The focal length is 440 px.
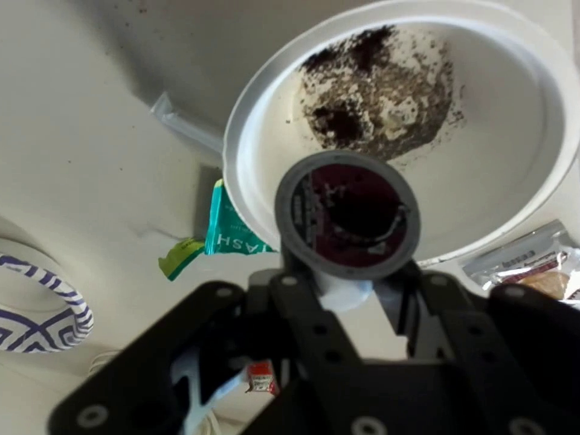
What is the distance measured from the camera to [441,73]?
0.226 m

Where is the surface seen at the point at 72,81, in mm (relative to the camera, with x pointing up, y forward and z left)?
(73, 231, 117)

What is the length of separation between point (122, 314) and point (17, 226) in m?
0.130

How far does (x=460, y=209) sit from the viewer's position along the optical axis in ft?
0.819

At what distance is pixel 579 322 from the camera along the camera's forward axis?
0.113 metres

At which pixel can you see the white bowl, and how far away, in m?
(501, 139), 0.229 m

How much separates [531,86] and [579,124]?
0.080ft

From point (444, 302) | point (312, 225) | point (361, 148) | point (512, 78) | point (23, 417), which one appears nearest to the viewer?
point (444, 302)

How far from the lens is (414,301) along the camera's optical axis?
133 mm

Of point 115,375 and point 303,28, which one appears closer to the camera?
point 115,375

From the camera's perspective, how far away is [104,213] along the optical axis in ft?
1.009

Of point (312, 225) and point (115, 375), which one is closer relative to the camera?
point (115, 375)

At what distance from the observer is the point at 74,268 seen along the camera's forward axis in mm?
355

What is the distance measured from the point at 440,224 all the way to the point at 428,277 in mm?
129

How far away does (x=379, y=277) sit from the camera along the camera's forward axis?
0.456ft

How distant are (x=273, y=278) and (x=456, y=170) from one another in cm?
16.4

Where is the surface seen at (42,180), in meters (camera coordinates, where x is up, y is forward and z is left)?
(0.025, 0.285, 0.165)

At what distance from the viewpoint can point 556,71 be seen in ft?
0.559

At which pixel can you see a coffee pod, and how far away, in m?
[313, 248], 0.143 m
